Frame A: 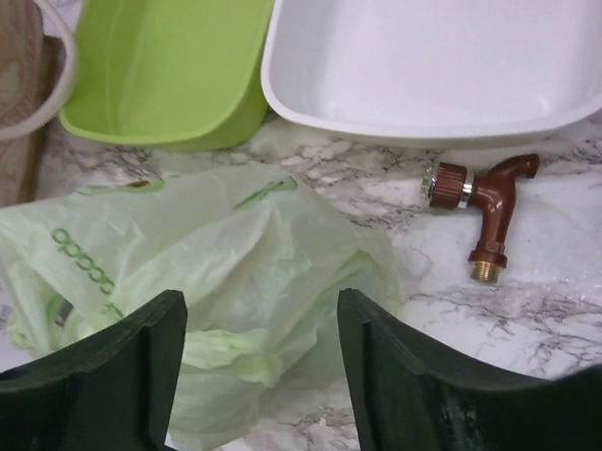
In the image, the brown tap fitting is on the right.
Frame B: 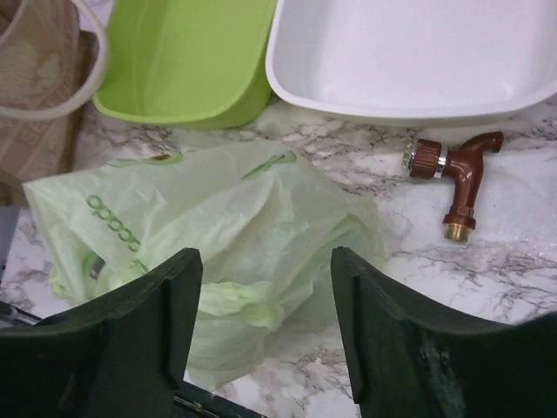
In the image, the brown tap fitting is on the right.
